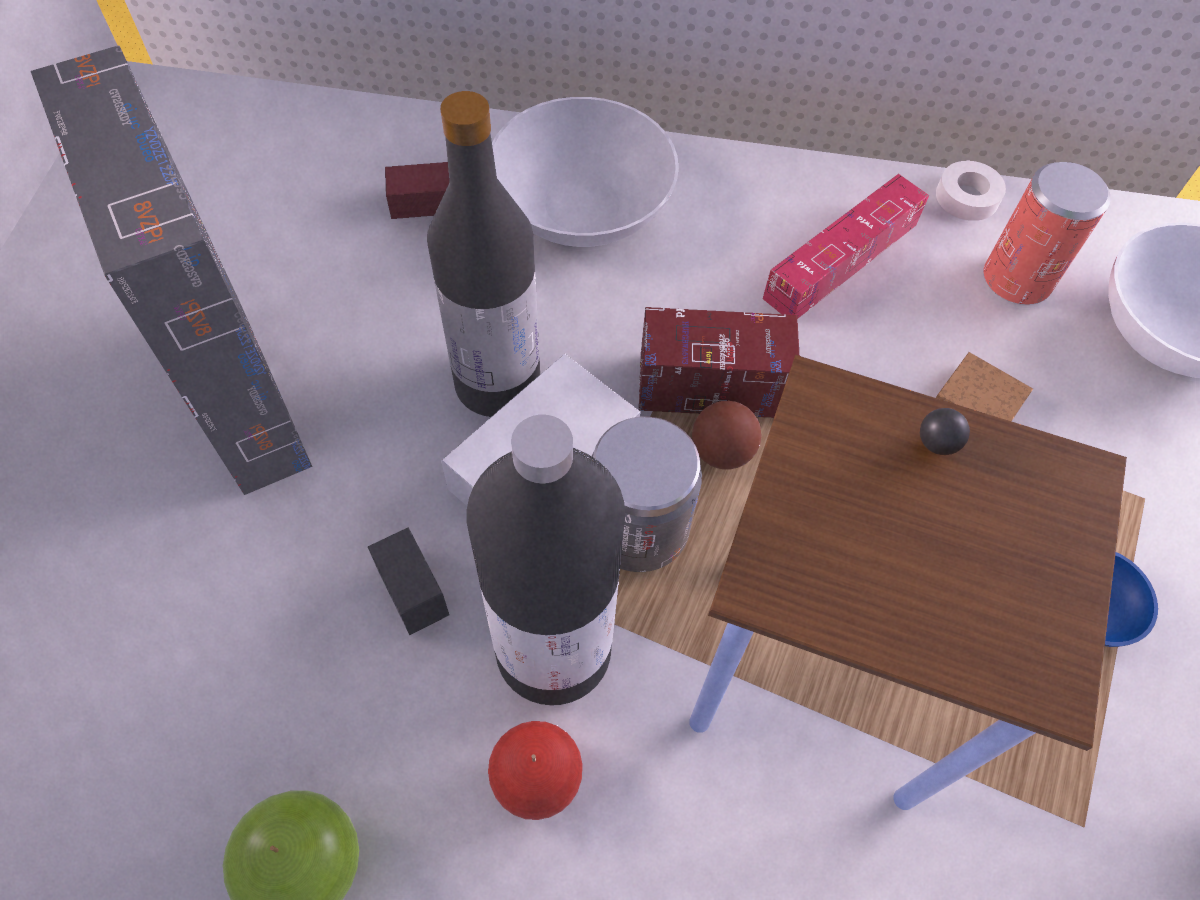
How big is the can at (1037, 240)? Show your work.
True span: about 13.0 cm
Edges: (1001, 296), (1086, 167)
Span in the image = sqrt((1086 - 1001)^2 + (296 - 167)^2) = 154 px
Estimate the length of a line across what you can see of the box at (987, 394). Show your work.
True span: about 6.2 cm
Edges: (952, 374), (1017, 411)
Span in the image = sqrt((1017 - 952)^2 + (411 - 374)^2) = 75 px
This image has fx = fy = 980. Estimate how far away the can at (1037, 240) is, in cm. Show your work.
Distance = focal length * true span / span in the image = 980 * 13.0 / 154 = 82.7 cm
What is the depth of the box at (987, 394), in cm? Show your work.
Distance = focal length * true span / span in the image = 980 * 6.2 / 75 = 81.0 cm
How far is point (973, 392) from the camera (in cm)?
84.4
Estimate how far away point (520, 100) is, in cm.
112.5
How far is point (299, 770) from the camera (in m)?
0.697
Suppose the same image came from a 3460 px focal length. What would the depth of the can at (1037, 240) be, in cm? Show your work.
Distance = focal length * true span / span in the image = 3460 * 13.0 / 154 = 292.1 cm
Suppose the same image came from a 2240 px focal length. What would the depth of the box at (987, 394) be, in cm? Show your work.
Distance = focal length * true span / span in the image = 2240 * 6.2 / 75 = 185.2 cm
